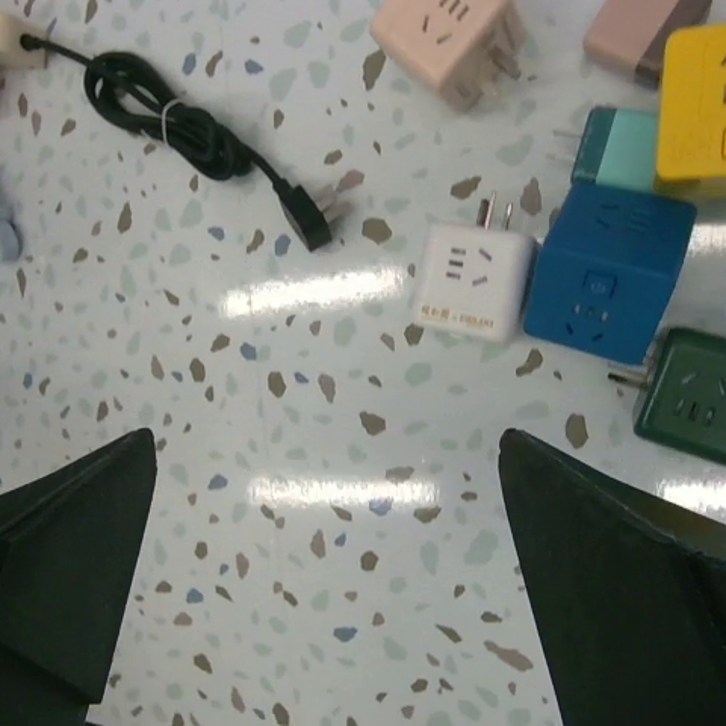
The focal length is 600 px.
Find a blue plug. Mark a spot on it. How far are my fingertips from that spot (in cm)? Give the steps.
Where the fingertips would meet: pixel (325, 444), depth ≈ 14.9 cm
Blue plug: pixel (616, 242), depth ≈ 26.6 cm
Ahead = object depth − fingertip depth = 26.6 − 14.9 = 11.7 cm
Right of the fingertips ≈ 13.0 cm
Down from the fingertips ≈ -7.6 cm
Straight-line distance = √(ahead² + right² + down²) = √(11.7² + 13.0² + (-7.6)²) = 19.1 cm
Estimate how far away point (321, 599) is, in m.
0.435
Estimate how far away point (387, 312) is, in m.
0.391
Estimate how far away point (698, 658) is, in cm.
6.9
